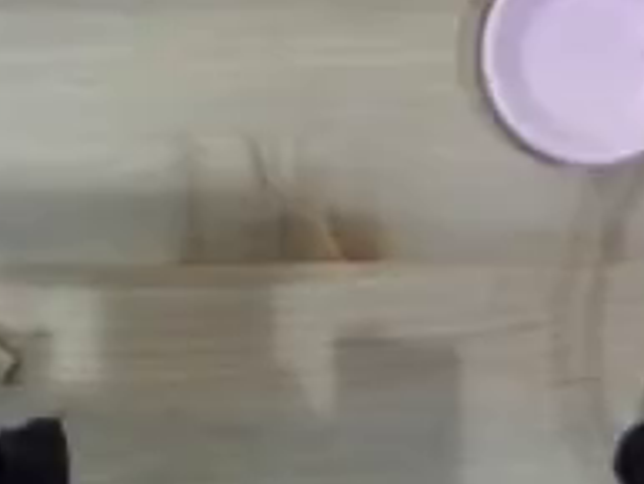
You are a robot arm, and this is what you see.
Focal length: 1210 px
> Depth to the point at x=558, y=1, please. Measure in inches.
18.5
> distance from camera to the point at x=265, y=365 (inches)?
17.4
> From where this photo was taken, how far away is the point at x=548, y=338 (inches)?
18.4
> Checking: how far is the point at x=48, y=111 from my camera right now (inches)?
16.9
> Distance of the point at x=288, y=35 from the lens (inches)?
17.8
